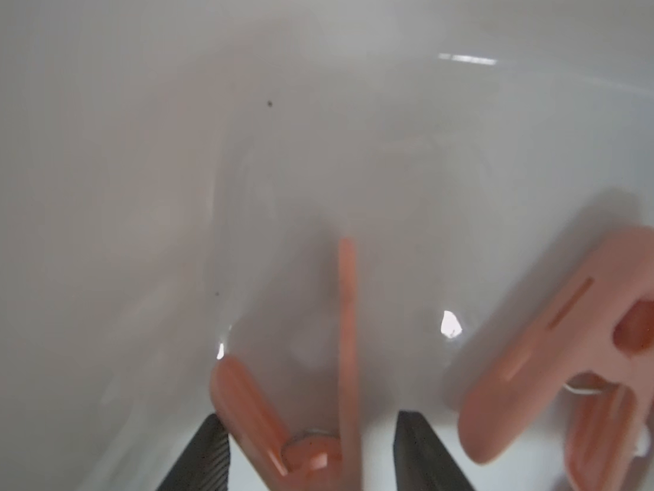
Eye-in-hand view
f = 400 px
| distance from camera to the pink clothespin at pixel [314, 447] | 3.7 inches |
